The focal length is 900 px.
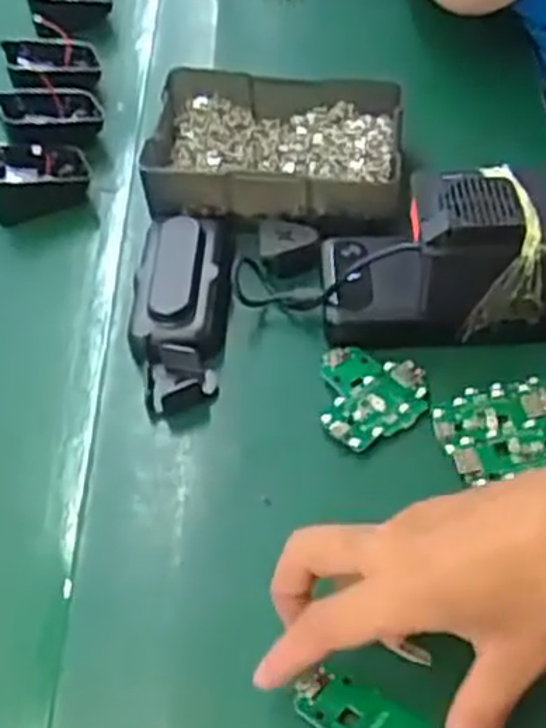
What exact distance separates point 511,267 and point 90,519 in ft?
0.829

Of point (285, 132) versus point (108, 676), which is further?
point (285, 132)

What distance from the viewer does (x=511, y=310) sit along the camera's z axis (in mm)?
497

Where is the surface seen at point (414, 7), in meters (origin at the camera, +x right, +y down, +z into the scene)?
(0.123, -0.300, 0.786)

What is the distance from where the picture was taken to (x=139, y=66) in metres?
0.775

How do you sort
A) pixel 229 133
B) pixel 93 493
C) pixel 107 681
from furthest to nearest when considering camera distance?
pixel 229 133, pixel 93 493, pixel 107 681

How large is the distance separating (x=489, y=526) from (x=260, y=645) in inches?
5.49

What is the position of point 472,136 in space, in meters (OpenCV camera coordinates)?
(0.177, -0.198, 0.796)

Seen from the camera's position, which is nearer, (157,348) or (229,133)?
(157,348)

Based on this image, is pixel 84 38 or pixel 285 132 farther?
pixel 84 38

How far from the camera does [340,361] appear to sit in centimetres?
50.6

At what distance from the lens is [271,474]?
1.595ft

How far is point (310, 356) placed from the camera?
0.526 m

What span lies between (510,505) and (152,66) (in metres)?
0.550

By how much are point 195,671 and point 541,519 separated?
176 millimetres

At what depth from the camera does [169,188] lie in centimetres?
57.2

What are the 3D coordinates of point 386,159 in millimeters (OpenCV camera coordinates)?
(75, -131, 592)

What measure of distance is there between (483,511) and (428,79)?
526 millimetres

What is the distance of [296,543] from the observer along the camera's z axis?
1.228 ft

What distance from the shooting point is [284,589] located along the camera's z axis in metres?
0.376

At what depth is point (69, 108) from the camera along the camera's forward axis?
0.668m

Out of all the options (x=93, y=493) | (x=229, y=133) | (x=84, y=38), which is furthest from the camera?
(x=84, y=38)

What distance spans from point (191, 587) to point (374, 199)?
26.4 centimetres
